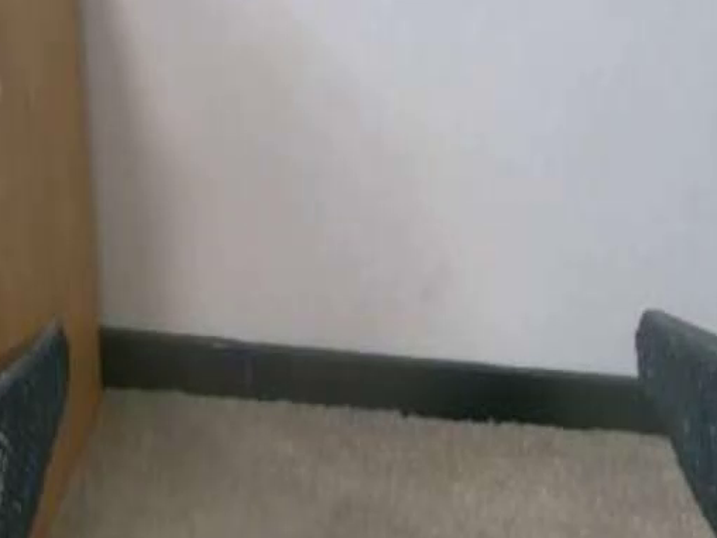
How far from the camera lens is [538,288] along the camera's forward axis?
686 millimetres

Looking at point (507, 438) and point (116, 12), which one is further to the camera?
point (507, 438)

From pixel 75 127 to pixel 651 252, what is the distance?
54.1cm

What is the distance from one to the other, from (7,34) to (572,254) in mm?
507

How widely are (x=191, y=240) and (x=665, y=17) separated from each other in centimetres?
44.6

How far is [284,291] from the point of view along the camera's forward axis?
690 millimetres

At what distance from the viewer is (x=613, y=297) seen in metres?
0.692

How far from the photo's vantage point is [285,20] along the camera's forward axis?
0.602m

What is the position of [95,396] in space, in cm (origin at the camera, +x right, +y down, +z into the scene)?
(-27.5, 9.9, 68.1)

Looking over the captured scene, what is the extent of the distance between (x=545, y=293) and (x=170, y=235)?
372mm

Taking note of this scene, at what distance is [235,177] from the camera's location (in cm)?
64.8

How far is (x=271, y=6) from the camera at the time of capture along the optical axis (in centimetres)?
59.8

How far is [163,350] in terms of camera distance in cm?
70.4

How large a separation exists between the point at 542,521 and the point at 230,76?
16.92 inches

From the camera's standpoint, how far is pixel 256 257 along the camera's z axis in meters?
0.677

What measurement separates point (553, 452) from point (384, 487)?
0.641 ft

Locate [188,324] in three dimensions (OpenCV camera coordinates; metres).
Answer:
(-0.180, 0.043, 0.701)

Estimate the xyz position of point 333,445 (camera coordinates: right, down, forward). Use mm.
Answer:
(-28, 136, 696)

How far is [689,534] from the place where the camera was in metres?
0.680
